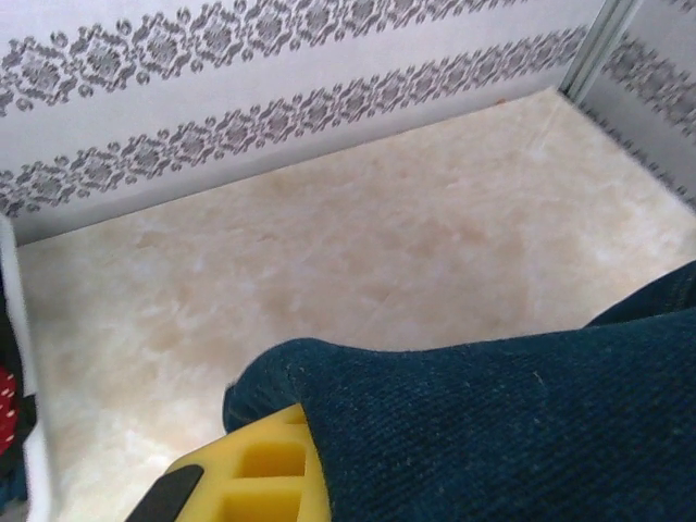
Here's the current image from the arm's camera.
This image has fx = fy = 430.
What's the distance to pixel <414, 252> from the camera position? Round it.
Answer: About 57 cm.
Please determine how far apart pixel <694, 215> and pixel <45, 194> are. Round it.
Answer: Looks like 90 cm.
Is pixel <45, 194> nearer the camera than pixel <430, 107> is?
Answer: Yep
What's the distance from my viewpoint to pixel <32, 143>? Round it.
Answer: Roughly 47 cm.
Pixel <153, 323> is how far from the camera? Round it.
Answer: Roughly 50 cm.
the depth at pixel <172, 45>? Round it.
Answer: Close to 45 cm.
